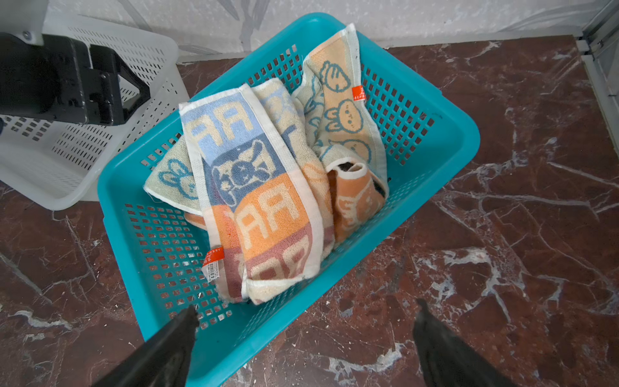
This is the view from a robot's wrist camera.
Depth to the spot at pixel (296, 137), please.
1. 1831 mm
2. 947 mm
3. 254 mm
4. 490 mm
3
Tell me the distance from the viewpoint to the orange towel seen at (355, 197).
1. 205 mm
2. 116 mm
1
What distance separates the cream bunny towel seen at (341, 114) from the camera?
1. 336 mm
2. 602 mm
1
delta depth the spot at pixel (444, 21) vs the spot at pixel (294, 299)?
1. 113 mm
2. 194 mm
2
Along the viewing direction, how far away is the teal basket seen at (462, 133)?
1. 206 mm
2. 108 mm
1
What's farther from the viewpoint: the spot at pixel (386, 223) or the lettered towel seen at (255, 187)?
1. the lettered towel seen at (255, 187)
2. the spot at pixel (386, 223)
1
